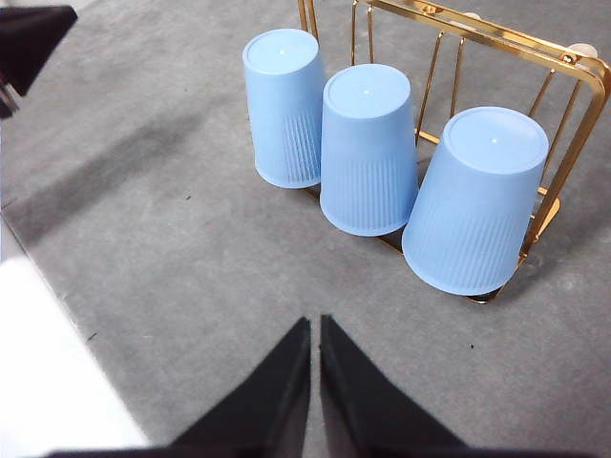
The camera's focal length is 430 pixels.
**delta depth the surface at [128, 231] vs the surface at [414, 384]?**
12.1 cm

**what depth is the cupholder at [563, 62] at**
22.9 cm

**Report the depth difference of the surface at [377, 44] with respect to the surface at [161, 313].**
16.7 cm

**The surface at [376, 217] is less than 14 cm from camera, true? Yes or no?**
no

